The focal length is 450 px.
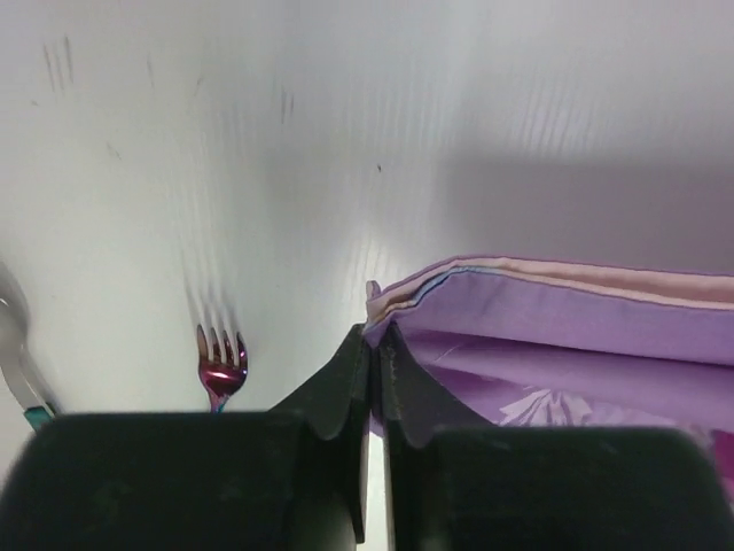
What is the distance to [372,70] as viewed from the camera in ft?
0.61

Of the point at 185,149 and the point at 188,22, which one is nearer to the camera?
the point at 188,22

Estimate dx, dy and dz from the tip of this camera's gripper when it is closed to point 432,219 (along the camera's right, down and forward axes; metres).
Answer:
(0.028, -0.046, 0.065)

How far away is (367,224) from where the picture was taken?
215mm

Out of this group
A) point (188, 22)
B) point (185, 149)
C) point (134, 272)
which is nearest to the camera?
point (188, 22)

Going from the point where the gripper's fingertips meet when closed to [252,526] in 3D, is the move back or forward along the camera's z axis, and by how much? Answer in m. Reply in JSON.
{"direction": "back", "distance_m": 0.114}

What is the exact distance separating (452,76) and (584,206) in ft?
0.29

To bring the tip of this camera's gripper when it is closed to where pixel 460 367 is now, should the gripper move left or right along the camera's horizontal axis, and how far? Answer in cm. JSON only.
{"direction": "right", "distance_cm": 3.2}

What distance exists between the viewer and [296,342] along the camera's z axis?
0.24m

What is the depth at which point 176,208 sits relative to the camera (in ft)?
0.69

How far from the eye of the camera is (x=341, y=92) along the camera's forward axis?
0.619 feet

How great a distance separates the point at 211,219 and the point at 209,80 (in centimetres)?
6.2

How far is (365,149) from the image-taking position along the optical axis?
0.20 metres

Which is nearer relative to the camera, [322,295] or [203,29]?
[203,29]

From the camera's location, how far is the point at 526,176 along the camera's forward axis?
8.07 inches

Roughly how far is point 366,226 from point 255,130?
0.216 feet

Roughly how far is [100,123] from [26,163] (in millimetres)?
41

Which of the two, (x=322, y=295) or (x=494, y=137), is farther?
(x=322, y=295)

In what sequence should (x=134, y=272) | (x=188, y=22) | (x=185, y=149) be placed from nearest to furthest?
(x=188, y=22) < (x=185, y=149) < (x=134, y=272)

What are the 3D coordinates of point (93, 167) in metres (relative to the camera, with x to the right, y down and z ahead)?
(-0.127, -0.050, 0.202)

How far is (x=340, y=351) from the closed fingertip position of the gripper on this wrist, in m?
0.04

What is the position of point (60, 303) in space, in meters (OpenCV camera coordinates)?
(-0.164, 0.014, 0.232)

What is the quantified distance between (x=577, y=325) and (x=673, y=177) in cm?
10.0

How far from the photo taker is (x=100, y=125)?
0.20 m

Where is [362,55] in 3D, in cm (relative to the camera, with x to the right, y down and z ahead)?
(-0.4, -9.0, 18.3)

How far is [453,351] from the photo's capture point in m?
0.17

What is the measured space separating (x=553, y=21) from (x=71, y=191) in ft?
0.73
